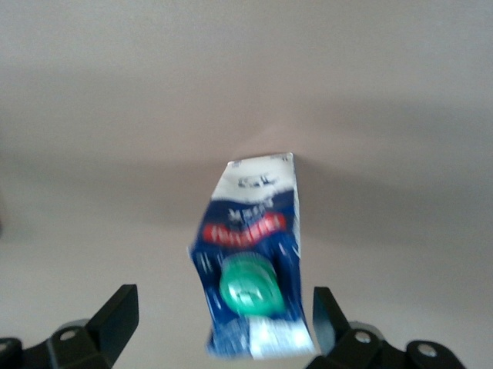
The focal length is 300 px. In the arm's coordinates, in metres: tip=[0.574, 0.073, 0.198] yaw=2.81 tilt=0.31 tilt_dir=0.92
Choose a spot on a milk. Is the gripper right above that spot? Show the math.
Milk: at (254, 231)
Going straight down, the gripper lands at: (232, 274)
Error right in the image ≈ 0.011 m
Error up in the image ≈ 0.007 m
Image right, in the arm's axes = (cos(yaw), sin(yaw)) = (cos(2.81), sin(2.81)) = (-0.946, 0.326)
Image up, in the arm's axes = (-sin(yaw), cos(yaw)) = (-0.326, -0.946)
Move = error right · image right + error up · image up = 0.011 · (-0.946, 0.326) + 0.007 · (-0.326, -0.946) = (-0.013, -0.003) m
Goal = tip + move = (0.574, 0.073) + (-0.013, -0.003) = (0.561, 0.070) m
Distance to move = √((-0.013)² + (-0.003)²) = 0.013 m
Lined up (within 0.02 m)? 0.013 < 0.02, so yes
